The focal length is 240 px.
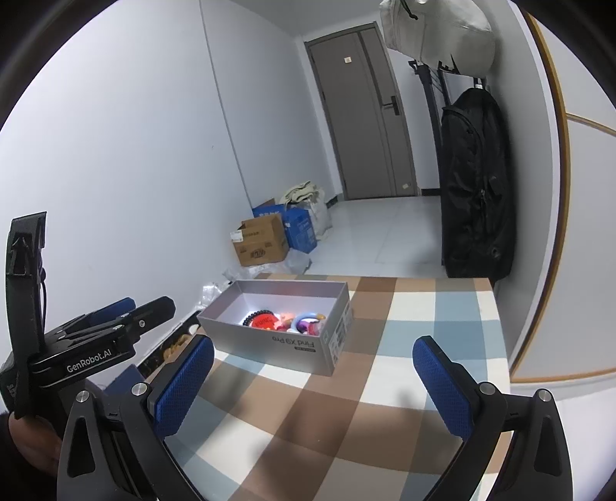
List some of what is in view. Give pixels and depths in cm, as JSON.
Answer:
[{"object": "checkered tabletop", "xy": [385, 385], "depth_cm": 19.9}]

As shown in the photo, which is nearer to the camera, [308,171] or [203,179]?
[203,179]

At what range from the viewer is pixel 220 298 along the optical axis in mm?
328

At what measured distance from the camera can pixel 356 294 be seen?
36.2 cm

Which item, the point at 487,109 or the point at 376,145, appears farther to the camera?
the point at 376,145

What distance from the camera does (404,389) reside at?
0.19m

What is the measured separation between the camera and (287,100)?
6.089 ft

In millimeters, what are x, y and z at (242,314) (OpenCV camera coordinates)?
(-107, 101, 365)

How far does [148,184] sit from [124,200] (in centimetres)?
14.7

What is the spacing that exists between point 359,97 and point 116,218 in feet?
7.81

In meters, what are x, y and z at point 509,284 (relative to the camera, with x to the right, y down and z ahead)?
(0.464, 0.069, 0.399)

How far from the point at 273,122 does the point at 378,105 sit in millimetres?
1139

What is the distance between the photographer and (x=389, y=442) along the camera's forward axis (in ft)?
0.47

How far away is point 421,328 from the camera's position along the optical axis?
0.839 feet

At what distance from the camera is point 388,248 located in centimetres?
139.6

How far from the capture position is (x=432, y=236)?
1393 millimetres

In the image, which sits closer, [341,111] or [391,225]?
[391,225]

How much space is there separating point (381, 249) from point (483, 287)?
3.764 feet
